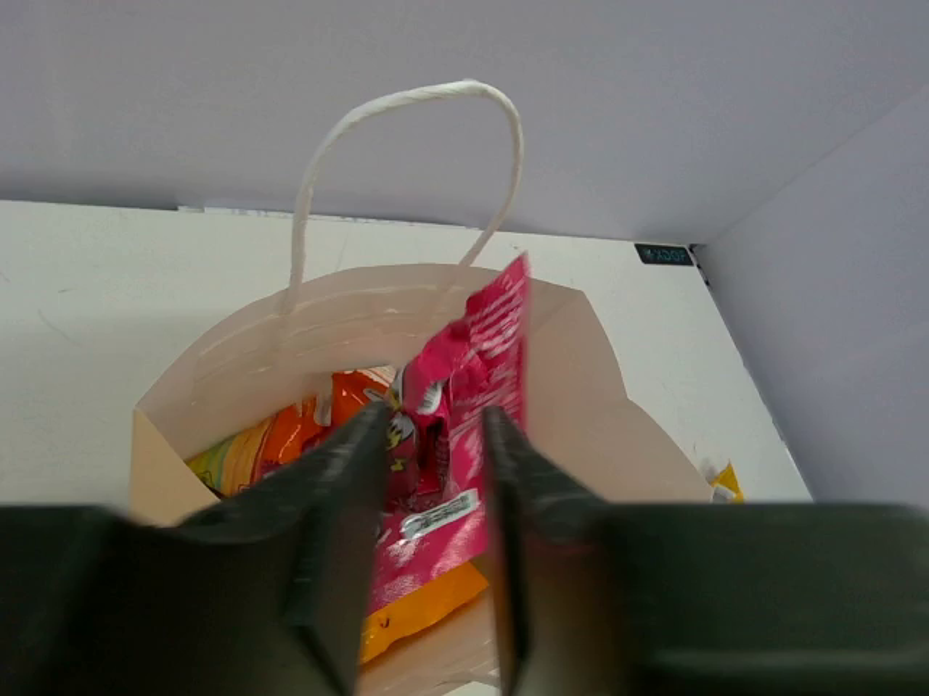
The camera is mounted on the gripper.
**Question:** Tell me whether the orange packets at (312, 428) is left or right of the end effector.
**Answer:** left

**Question:** How far forward until the jaws are level with the orange packets at (312, 428)?
**Answer:** 2.8 inches

**Question:** Q: how far are the fingertips from the pink packet at (486, 348)?
**Answer:** 0.9 inches

